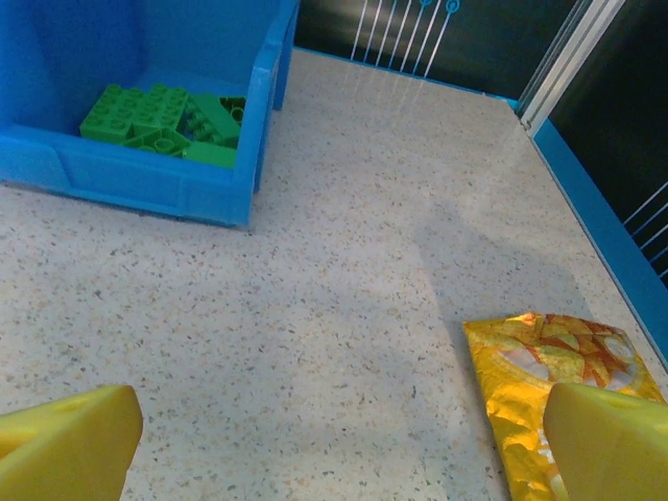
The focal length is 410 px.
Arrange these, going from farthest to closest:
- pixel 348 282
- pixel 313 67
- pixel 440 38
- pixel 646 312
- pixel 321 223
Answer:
pixel 440 38 → pixel 313 67 → pixel 646 312 → pixel 321 223 → pixel 348 282

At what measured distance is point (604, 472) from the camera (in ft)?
0.245

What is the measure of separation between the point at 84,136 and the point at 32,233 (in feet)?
0.279

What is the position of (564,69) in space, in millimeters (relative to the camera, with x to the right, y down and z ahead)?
(312, -253, 551)

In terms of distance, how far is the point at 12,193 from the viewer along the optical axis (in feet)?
0.873

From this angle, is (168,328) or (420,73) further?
(420,73)

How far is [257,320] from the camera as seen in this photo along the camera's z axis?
0.246 meters

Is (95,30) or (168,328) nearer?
(168,328)

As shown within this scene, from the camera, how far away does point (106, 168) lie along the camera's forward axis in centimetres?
23.4

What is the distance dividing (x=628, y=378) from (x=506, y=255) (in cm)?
12.8

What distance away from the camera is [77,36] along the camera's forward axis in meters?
0.277

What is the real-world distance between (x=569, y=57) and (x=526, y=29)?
6.8 cm

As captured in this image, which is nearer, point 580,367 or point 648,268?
point 580,367

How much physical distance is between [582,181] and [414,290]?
0.348m

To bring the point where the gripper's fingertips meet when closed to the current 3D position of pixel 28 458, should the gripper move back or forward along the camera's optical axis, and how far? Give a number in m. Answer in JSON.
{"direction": "back", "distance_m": 0.031}

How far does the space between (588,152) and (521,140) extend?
0.092m

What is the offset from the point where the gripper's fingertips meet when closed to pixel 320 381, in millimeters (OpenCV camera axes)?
(-10, 37, 137)

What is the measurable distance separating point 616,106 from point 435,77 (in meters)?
0.235

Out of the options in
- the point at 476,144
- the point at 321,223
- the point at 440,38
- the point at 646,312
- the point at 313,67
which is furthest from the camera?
the point at 440,38

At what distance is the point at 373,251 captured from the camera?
310 millimetres

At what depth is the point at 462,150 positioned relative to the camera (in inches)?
17.72

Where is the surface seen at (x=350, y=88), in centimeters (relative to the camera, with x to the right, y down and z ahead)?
(1.8, -20.0, 48.9)

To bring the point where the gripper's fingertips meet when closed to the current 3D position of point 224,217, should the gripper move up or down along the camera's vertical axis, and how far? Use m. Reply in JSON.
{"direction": "up", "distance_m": 0.058}

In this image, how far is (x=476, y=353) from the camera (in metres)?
0.246

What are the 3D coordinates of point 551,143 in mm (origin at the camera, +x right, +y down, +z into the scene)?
(307, -158, 576)

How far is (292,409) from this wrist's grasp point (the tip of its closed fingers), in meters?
0.133

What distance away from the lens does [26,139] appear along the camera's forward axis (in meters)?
0.222
